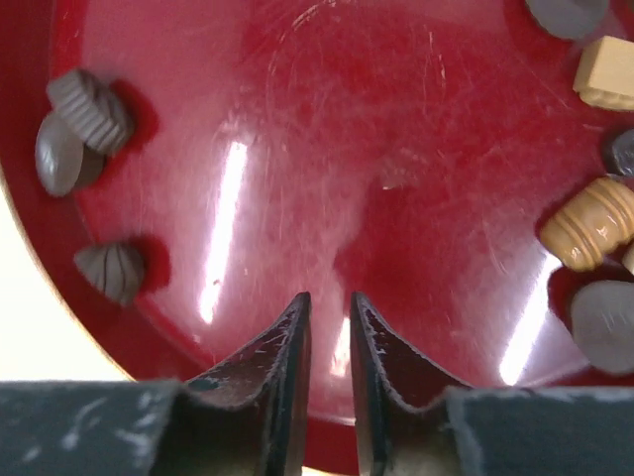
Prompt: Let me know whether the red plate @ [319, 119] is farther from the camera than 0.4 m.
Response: nope

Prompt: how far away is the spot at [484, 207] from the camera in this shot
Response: 0.159 m

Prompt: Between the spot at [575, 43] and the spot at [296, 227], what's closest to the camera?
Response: the spot at [575, 43]

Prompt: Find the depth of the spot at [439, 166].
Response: 0.161 m

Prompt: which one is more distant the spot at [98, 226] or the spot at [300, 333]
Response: the spot at [98, 226]

